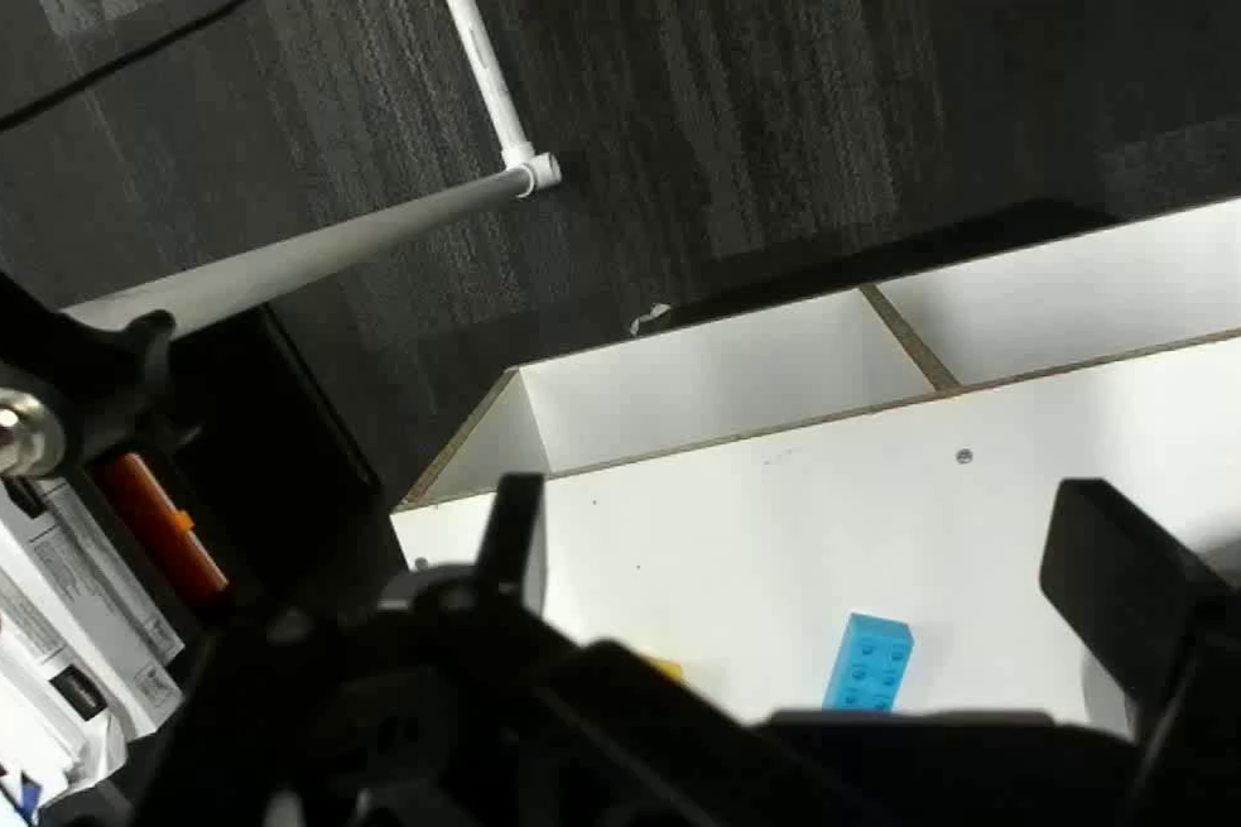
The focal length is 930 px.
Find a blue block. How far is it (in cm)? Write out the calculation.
Position in the image: (871, 664)
Edge pixels: (835, 657), (905, 677)
Apparent size = sqrt((905 - 835)^2 + (677 - 657)^2) = 73 px
Actual size ≈ 3.7 cm
Distance from the camera = focal length * actual size / apparent size = 930 * 3.7 / 73 = 47.1 cm
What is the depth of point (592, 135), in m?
1.193
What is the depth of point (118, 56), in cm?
123.0
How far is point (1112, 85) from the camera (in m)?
1.110
